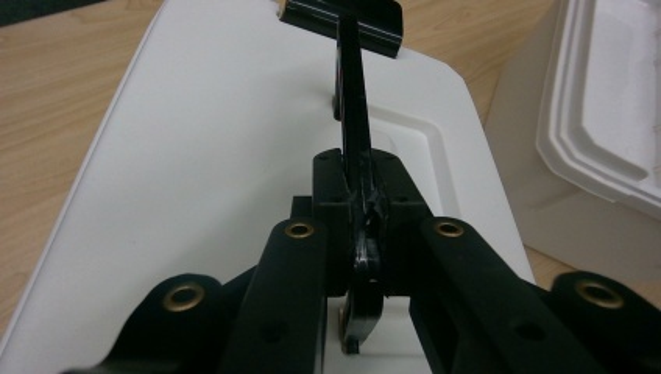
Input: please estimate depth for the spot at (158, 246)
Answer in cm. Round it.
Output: 17 centimeters
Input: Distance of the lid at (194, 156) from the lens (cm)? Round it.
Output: 19 centimeters
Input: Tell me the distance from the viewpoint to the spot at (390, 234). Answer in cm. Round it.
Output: 8 centimeters
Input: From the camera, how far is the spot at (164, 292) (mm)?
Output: 62 millimeters
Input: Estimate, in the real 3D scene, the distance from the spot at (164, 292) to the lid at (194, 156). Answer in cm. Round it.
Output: 14 centimeters
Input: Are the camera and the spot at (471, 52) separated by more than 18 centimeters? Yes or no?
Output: Yes
